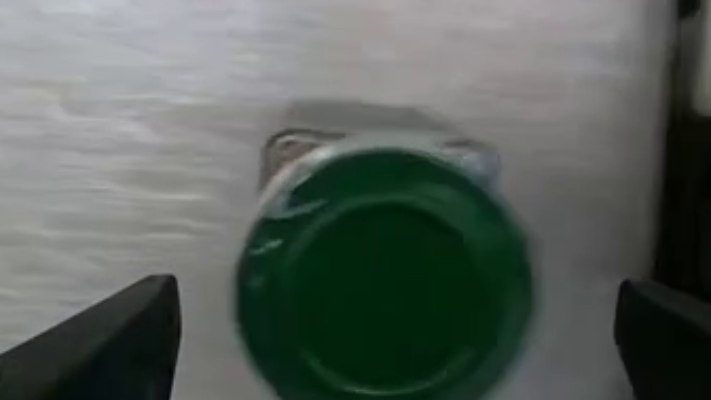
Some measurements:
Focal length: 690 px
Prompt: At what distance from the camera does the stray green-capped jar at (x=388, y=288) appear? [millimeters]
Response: About 98mm.

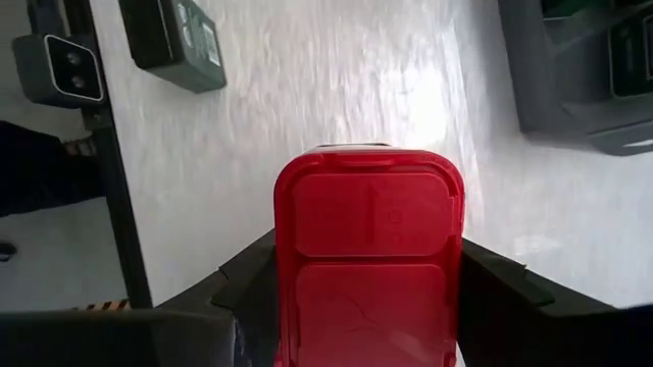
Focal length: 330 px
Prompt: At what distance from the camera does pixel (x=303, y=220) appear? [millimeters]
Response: About 79mm.

